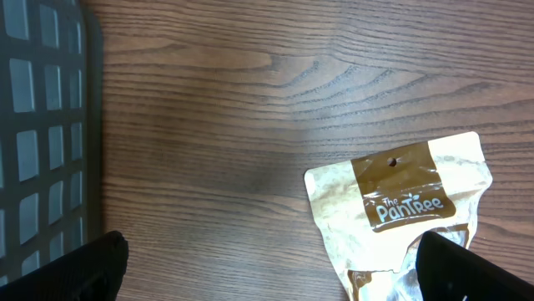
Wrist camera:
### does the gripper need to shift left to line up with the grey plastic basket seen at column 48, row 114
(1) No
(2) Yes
2

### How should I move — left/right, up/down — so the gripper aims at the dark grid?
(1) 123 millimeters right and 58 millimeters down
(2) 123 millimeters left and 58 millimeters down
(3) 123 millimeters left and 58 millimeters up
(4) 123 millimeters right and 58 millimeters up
3

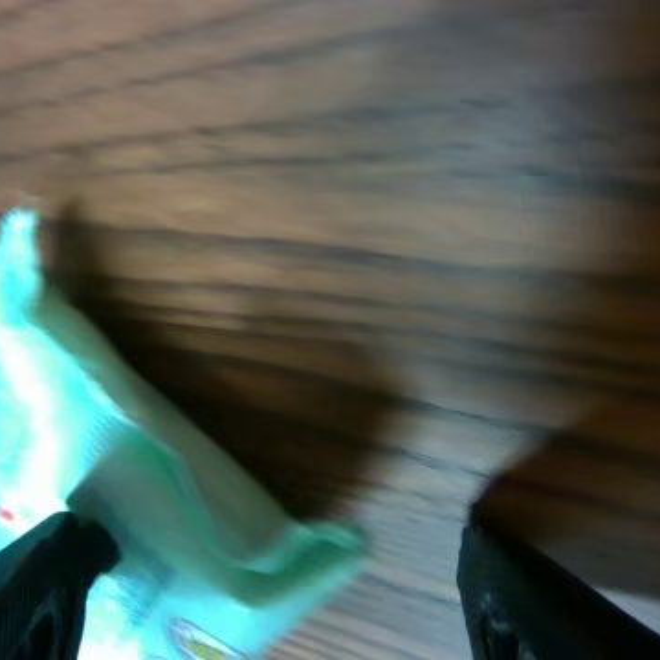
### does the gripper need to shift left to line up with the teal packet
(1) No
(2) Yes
2

